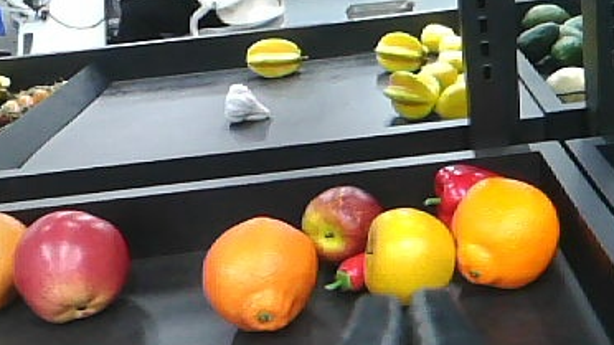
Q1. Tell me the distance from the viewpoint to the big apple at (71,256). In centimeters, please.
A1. 70.3 cm

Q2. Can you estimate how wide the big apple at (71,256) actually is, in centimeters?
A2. 9.3 cm

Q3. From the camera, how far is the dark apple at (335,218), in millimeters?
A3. 747 mm

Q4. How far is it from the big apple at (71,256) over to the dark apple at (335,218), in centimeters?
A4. 22.8 cm

